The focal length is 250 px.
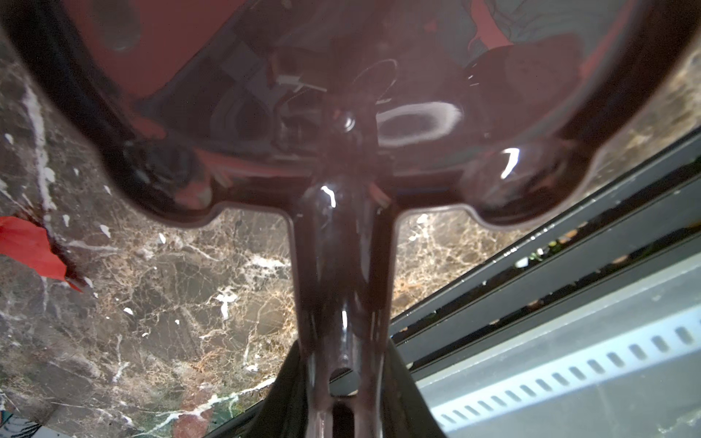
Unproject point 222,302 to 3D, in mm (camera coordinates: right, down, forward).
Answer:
(-82, 57, 167)

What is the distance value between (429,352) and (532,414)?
10.1 cm

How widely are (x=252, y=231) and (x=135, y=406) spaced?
0.275 metres

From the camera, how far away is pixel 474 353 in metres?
0.164

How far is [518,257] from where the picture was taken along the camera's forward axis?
12.7 centimetres

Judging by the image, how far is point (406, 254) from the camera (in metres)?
0.133

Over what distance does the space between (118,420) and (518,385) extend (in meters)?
0.411

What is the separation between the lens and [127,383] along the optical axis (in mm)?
236

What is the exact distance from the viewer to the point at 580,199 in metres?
0.110

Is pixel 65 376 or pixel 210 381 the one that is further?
pixel 65 376

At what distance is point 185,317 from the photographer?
0.178 metres

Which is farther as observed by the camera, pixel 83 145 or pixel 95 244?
pixel 95 244

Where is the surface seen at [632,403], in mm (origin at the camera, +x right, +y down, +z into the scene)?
(196, 121, 167)

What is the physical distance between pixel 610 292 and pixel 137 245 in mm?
268

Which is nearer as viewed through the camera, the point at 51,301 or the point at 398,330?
the point at 398,330

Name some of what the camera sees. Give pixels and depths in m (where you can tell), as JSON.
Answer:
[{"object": "table", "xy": [151, 303], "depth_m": 0.174}, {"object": "dark brown dustpan", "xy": [341, 95]}, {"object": "red scrap", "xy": [31, 247]}]

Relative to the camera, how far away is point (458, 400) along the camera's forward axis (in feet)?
0.617

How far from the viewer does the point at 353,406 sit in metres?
0.063
